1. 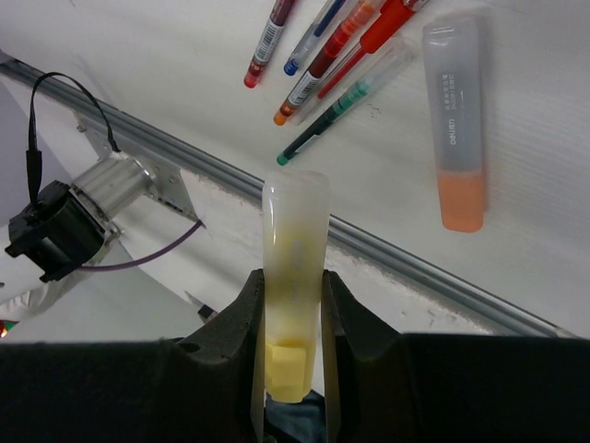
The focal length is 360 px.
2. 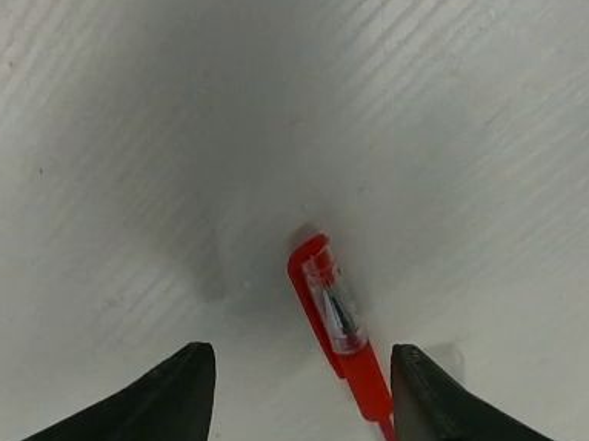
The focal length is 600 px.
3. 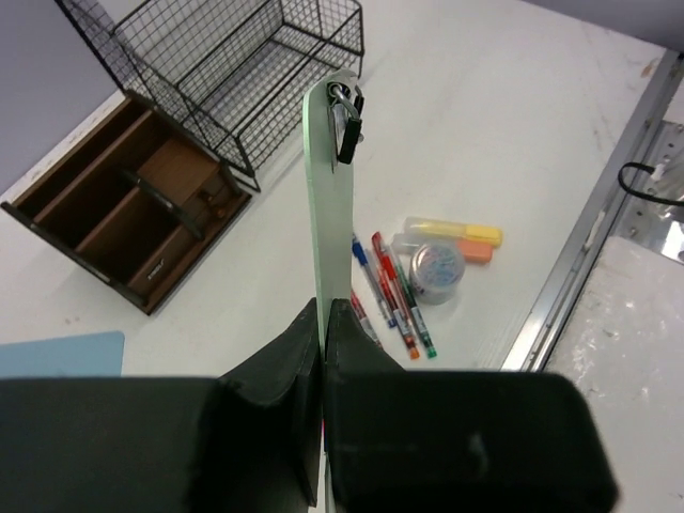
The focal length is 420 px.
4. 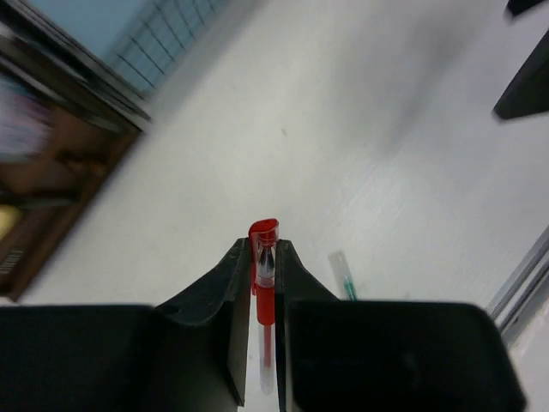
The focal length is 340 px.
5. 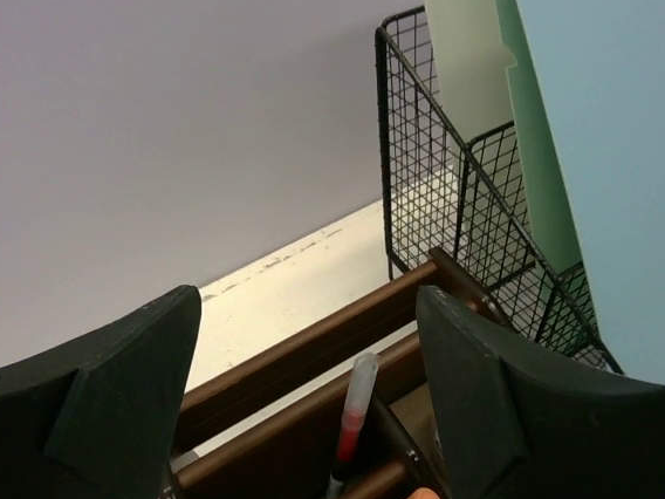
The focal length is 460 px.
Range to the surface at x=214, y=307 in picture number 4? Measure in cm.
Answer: 7
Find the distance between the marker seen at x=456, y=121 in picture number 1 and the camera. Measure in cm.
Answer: 18
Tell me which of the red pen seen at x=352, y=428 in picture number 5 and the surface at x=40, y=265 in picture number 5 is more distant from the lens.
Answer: surface at x=40, y=265 in picture number 5
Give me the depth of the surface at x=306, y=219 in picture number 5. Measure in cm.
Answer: 47
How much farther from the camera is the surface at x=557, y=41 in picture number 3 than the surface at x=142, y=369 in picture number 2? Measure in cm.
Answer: 48
